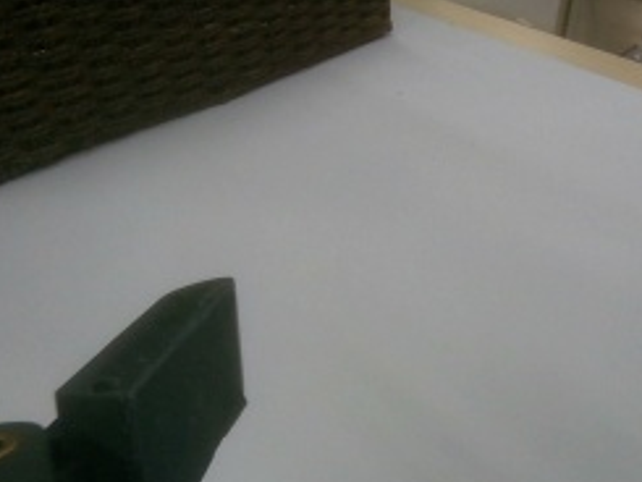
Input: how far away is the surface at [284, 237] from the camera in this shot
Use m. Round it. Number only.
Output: 0.32
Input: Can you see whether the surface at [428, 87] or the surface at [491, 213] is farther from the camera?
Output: surface at [428, 87]
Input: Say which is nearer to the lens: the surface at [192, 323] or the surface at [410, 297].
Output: surface at [192, 323]
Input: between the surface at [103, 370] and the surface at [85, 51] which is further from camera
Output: surface at [85, 51]
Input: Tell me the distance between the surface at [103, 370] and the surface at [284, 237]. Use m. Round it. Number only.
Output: 0.25
